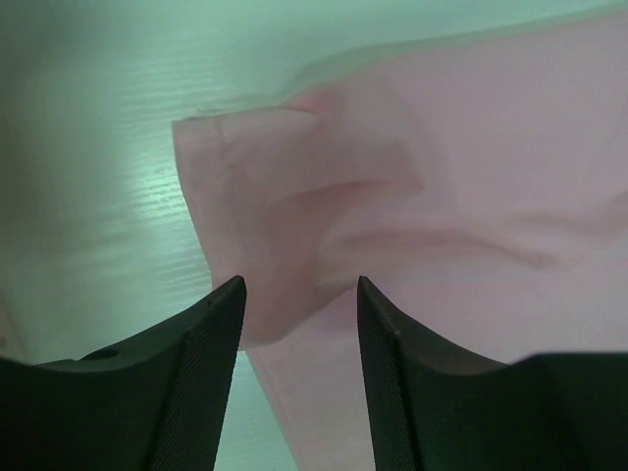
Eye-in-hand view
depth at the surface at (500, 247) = 21 centimeters
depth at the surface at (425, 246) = 21 centimeters
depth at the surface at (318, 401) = 23 centimeters
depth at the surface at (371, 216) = 20 centimeters
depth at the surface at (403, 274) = 21 centimeters
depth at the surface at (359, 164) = 19 centimeters
